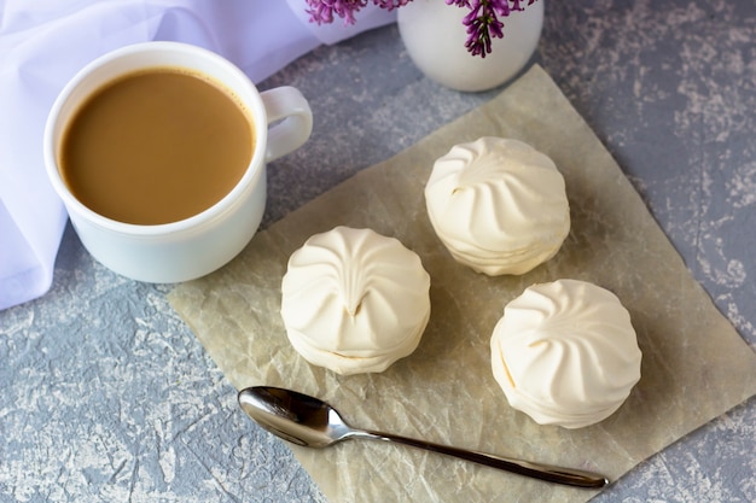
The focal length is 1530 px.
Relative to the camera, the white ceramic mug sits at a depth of 54.9cm.
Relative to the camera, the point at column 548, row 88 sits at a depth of 62.7cm.
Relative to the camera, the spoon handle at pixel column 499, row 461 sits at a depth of 56.5cm.
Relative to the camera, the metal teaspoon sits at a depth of 57.0cm.
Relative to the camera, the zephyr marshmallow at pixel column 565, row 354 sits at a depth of 54.9cm.
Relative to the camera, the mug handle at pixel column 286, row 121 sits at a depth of 58.9cm.
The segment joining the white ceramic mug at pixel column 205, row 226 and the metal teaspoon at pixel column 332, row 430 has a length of 9.0cm.
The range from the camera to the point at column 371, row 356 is 56.3cm.
